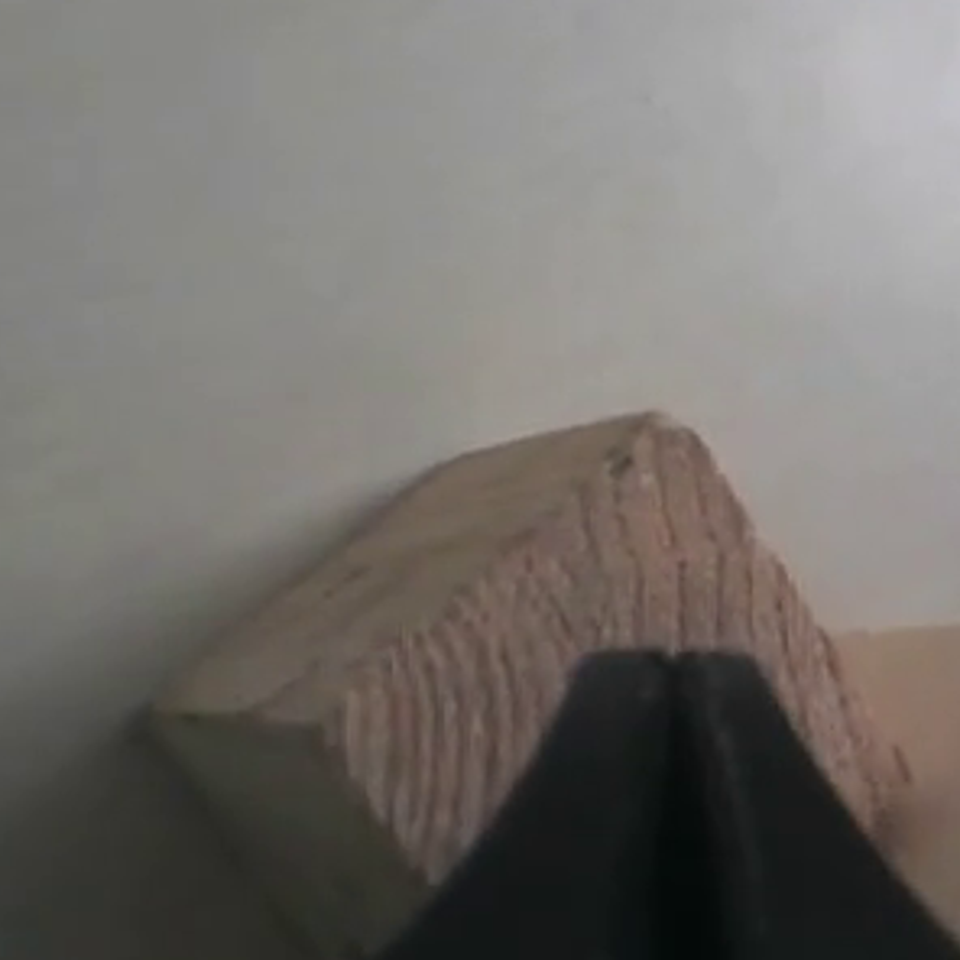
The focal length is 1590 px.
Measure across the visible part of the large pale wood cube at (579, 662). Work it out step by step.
True size ≈ 6.6 cm
Endpoints: (188, 769), (802, 602)
Apparent size = √((802 − 188)² + (769 − 602)²) = 636 px
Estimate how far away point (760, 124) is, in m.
0.235
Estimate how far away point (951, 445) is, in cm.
24.8
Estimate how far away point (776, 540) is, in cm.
22.5
